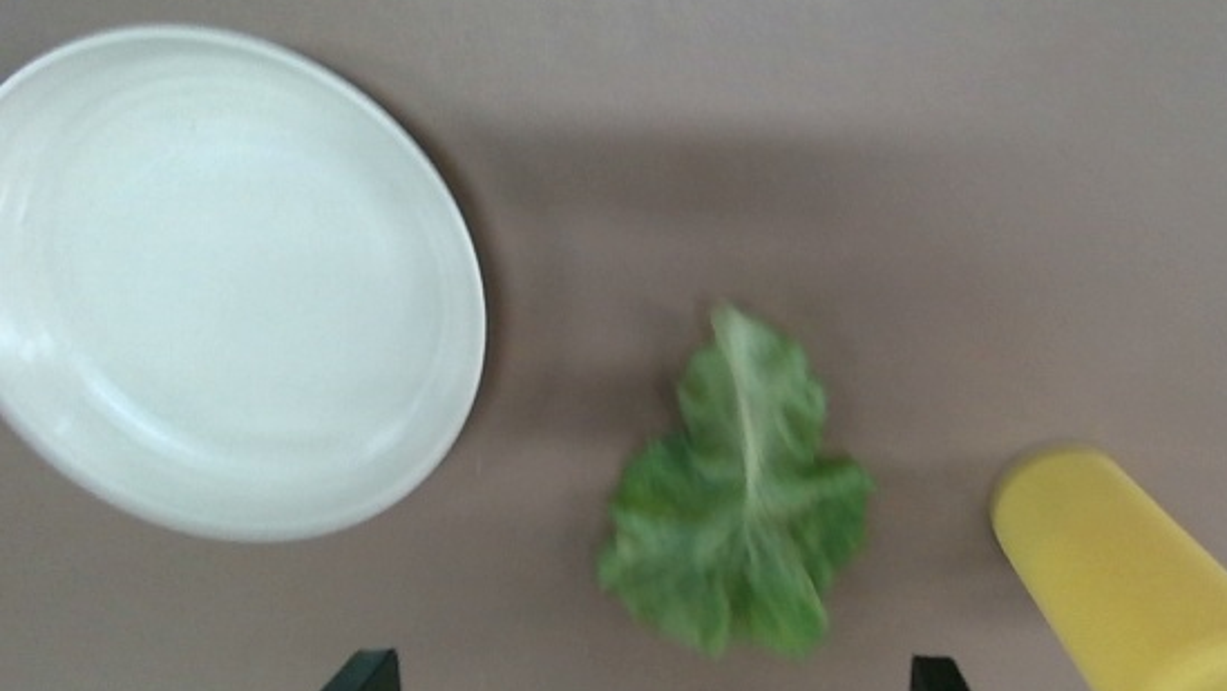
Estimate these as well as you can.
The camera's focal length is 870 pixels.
Operator: Please say whether the leaf appears left or right of the cream plate seen at (246, 314) in the photo.
Robot: Right
Operator: Based on the photo, is the leaf too wide to grip with fingers that open to 25 cm? Yes or no?
Robot: No
Operator: Using the leaf as the origin, is the cream plate seen at (246, 314) up or down along the image's vertical axis?
Robot: Up
